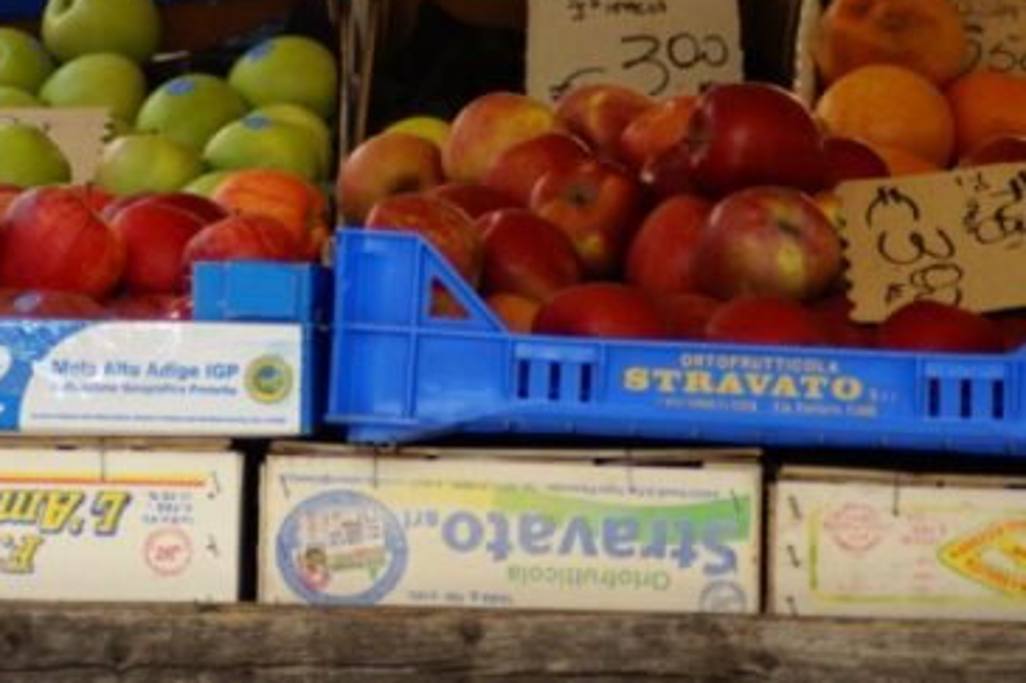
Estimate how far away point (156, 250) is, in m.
5.495
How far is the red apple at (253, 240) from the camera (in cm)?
550.0
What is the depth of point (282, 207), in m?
5.546
